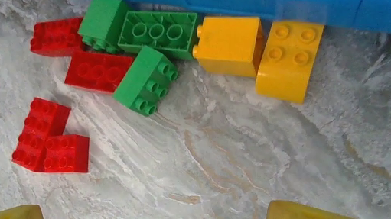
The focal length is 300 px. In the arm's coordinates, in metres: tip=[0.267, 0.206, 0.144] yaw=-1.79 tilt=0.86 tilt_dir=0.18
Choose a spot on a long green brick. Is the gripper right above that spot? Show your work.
Long green brick: pixel (157, 34)
Spot straight below the gripper: (231, 211)
Gap right in the picture ≈ -0.044 m
Gap up in the picture ≈ 0.140 m
Picture right, in the arm's axes = (cos(yaw), sin(yaw)) = (cos(-1.79), sin(-1.79)) = (-0.217, -0.976)
Picture up, in the arm's axes = (-sin(yaw), cos(yaw)) = (0.976, -0.217)
Move = gap right * picture right + gap up * picture up = -0.044 * (-0.217, -0.976) + 0.140 * (0.976, -0.217) = (0.146, 0.013) m
New position = tip + move = (0.267, 0.206) + (0.146, 0.013) = (0.413, 0.219) m
Distance to move = sqrt(0.146^2 + 0.013^2) = 0.147 m
Lined up (within 0.02 m)? 0.147 >= 0.02, so no
